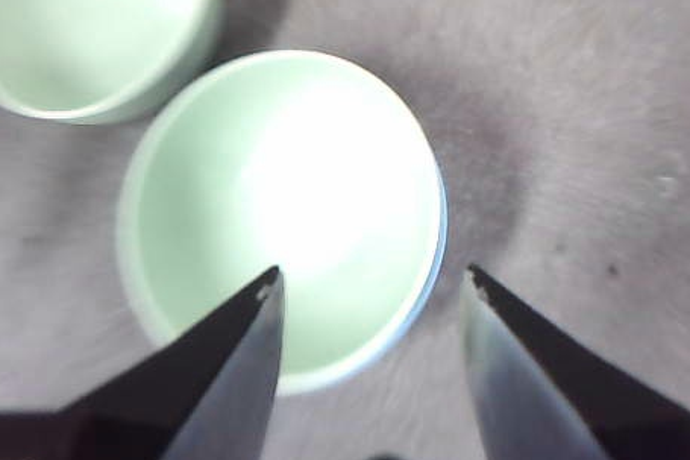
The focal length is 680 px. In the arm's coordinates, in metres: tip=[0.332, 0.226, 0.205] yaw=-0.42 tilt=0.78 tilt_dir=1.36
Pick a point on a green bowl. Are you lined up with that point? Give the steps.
Green bowl: at (290, 161)
Going straight down, the gripper lands at: (454, 366)
Error right in the image ≈ -0.077 m
Error up in the image ≈ 0.097 m
Image right, in the arm's axes = (cos(yaw), sin(yaw)) = (cos(-0.42), sin(-0.42)) = (0.913, -0.408)
Image up, in the arm's axes = (-sin(yaw), cos(yaw)) = (0.408, 0.913)
Move = error right × image right + error up × image up = -0.077 × (0.913, -0.408) + 0.097 × (0.408, 0.913) = (-0.031, 0.120) m
Goal = tip + move = (0.332, 0.226) + (-0.031, 0.120) = (0.301, 0.346) m
Distance to move = √((-0.031)² + 0.120²) = 0.124 m
Lined up (within 0.02 m)? 0.124 ≥ 0.02, so no
